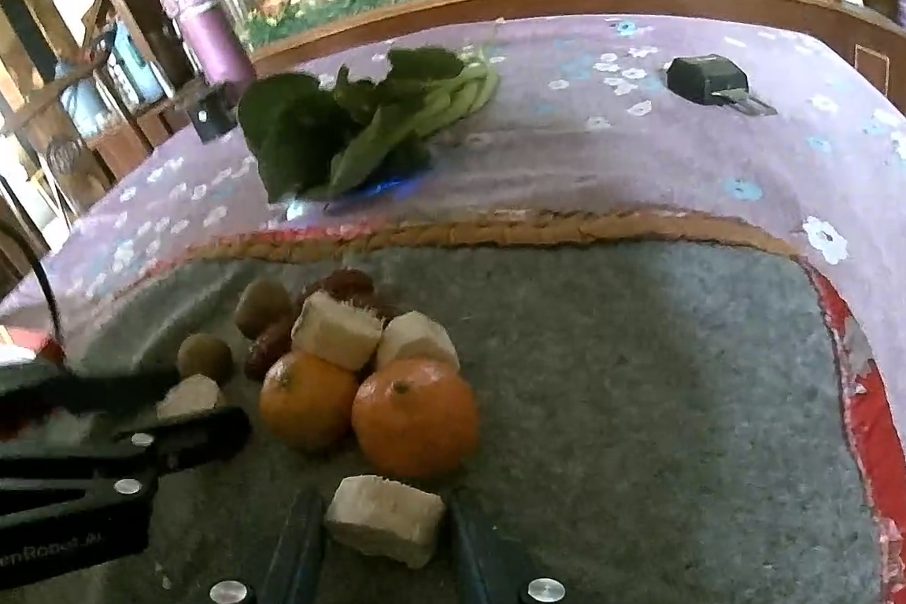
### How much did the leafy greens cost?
The photo doesn't show what the leafy greens cost, so I can't tell.

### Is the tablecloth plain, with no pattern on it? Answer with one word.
No

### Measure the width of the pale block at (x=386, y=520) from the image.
~2.8 centimeters

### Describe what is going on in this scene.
Two black grippers reach over a grey mat on a table, and one of them has a pale chunk between its fingers. On the mat is a small pile of orange citrus fruits, pale chunks, and some brown and reddish items. Behind the mat, a bunch of leafy greens and a black plug-like object sit on a purple flowered tablecloth.

